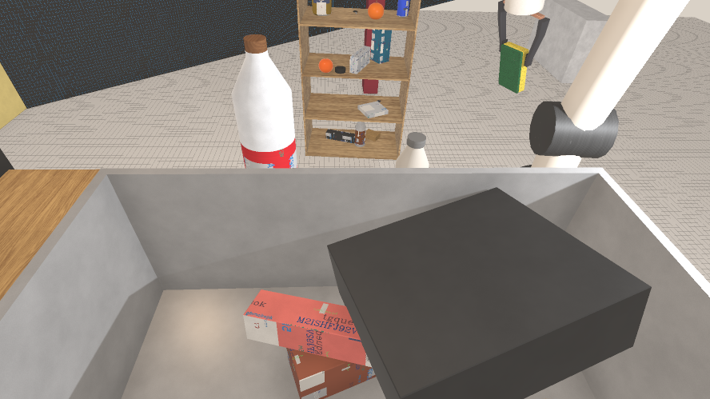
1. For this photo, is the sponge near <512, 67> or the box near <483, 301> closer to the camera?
The box.
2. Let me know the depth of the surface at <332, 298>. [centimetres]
Roughly 56.5 cm.
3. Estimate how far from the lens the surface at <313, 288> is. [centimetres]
Roughly 57.8 cm.
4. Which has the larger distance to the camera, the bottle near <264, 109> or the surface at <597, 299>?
The bottle near <264, 109>.
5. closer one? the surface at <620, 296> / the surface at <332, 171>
The surface at <620, 296>.
